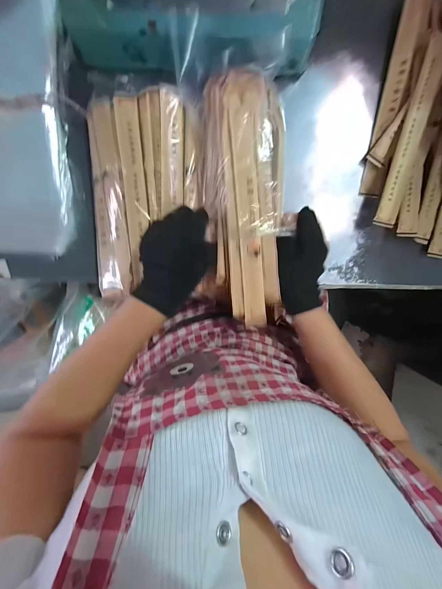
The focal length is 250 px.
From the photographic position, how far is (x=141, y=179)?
13.32 inches

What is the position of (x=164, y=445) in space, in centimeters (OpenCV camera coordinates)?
(-4.1, 10.9, 18.0)

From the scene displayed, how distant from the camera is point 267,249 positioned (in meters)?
0.329

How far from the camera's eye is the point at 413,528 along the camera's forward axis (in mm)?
158

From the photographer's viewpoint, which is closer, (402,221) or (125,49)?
(125,49)

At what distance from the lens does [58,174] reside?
35.2 cm

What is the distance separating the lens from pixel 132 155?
0.333 metres

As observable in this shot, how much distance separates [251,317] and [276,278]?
0.062 m

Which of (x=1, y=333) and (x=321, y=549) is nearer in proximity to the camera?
(x=321, y=549)

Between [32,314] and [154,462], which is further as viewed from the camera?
[32,314]

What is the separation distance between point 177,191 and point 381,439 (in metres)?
0.362

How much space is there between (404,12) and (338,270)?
0.359 meters

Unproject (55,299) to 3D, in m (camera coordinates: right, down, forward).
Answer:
(-0.447, 0.014, 0.675)

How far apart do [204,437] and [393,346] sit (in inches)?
42.10

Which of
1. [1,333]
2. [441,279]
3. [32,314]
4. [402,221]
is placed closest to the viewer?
[402,221]

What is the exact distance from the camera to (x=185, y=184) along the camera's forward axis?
0.350 m

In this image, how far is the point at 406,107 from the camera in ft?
1.171

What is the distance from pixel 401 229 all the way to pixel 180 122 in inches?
14.26

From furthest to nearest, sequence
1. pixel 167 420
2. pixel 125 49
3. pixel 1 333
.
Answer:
pixel 1 333, pixel 125 49, pixel 167 420

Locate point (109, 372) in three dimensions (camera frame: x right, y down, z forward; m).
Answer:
(-0.138, 0.097, 0.309)

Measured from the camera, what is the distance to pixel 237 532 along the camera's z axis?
151 millimetres

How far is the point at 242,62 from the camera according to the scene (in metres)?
0.328

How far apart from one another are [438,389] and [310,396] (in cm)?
63.2
